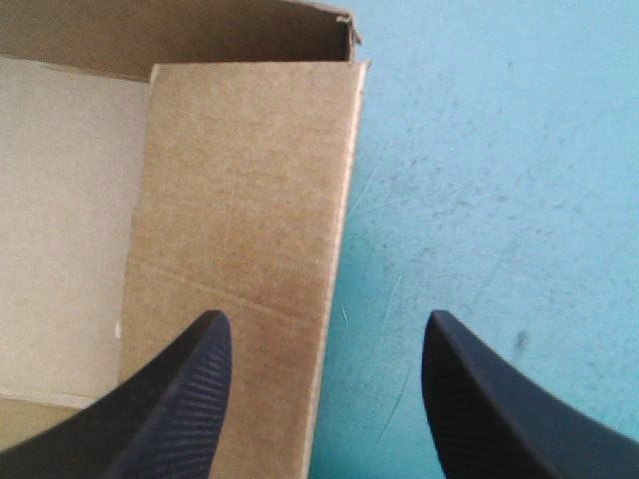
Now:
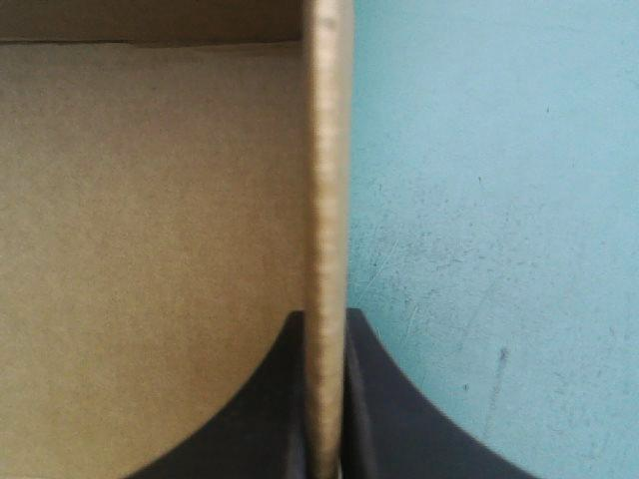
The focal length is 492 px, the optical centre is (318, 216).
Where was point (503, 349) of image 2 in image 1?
[522, 334]
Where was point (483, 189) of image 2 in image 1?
[511, 87]
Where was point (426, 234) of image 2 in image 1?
[420, 161]
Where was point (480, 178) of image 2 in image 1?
[508, 68]
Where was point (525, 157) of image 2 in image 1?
[579, 34]
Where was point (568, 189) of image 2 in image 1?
[637, 90]
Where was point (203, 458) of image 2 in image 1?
on the gripper
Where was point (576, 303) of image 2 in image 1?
[627, 267]
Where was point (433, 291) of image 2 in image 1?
[427, 251]
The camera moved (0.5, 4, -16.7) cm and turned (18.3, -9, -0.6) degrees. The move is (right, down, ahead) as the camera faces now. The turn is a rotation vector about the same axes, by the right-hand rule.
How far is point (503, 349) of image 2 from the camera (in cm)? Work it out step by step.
Match in image 1: (522, 334)
Lens distortion: small
With the camera's turn undone = (522, 334) rotated by (-18.3, 9, 0.6) degrees = (659, 546)
Disparity in y = 546 - 349 = 197 px
Pixels from centre = 546 - 216 = 330 px
Depth = (focal length × move down - pixels from centre × move ahead) / disparity = (492 × 4 - 330 × (-16.7)) / 197 = (1968 - (-5511)) / 197 = 7479 / 197 = 38.0 cm
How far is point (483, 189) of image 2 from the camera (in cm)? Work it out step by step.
Match in image 1: (511, 87)
Lens distortion: small
With the camera's turn undone = (511, 87) rotated by (-18.3, 9, 0.6) degrees = (600, 246)
Disparity in x = 600 - 483 = 117 px
Pixels from centre = 600 - 318 = 282 px
Depth = (focal length × move right - pixels from centre × move ahead) / disparity = (492 × 0.5 - 282 × (-16.7)) / 117 = (246 - (-4709.4)) / 117 = 4955.4 / 117 = 42.4 cm
